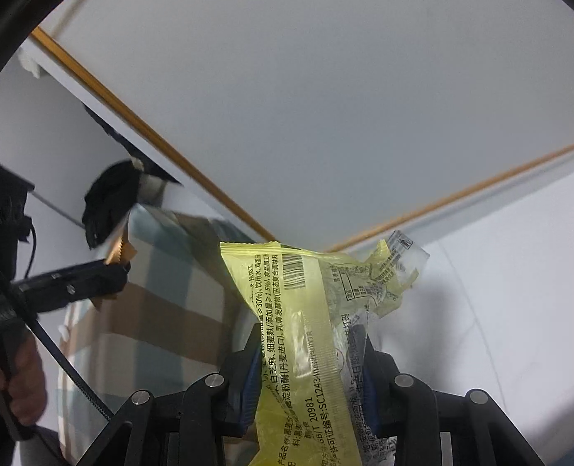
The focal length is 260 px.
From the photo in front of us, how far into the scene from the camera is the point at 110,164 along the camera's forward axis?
1.60 m

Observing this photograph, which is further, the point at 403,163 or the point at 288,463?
the point at 403,163

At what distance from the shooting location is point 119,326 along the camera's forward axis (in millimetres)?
214

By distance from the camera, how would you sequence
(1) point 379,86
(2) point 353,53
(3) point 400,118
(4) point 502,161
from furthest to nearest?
(4) point 502,161, (3) point 400,118, (1) point 379,86, (2) point 353,53

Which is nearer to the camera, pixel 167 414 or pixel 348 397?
pixel 167 414

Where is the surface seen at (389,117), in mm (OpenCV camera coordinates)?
(114, -138, 260)

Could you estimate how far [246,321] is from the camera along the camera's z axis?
0.38 meters

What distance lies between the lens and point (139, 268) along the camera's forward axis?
0.27 metres

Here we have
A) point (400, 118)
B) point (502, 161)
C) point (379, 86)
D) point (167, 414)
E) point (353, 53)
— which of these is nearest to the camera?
point (167, 414)

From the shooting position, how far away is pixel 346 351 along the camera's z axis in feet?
0.31

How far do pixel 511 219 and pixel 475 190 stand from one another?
15.8 cm

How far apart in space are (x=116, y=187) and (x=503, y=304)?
1.61 metres

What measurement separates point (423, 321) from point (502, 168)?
32.8 cm

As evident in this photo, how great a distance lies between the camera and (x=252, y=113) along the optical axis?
24.3cm

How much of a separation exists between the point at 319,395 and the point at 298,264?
58 millimetres

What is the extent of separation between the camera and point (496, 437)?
1.31 inches

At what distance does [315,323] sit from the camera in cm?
9.7

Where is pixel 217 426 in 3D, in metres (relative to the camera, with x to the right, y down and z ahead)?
(-0.022, 0.055, 0.056)

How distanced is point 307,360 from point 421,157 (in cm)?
31.9

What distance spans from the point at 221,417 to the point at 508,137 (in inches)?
18.42

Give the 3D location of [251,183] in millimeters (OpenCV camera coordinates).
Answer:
(-45, -63, 318)

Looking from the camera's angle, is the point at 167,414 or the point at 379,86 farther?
the point at 379,86

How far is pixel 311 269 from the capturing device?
114 millimetres
